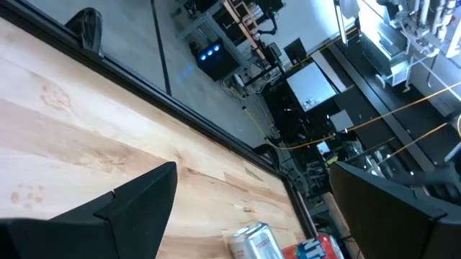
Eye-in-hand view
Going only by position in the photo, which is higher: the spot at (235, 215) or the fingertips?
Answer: the fingertips
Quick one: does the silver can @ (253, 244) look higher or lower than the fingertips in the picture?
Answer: lower
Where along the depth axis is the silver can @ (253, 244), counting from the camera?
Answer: 326 millimeters
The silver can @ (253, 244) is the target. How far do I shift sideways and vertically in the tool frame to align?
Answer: right by 19 millimeters, down by 205 millimeters
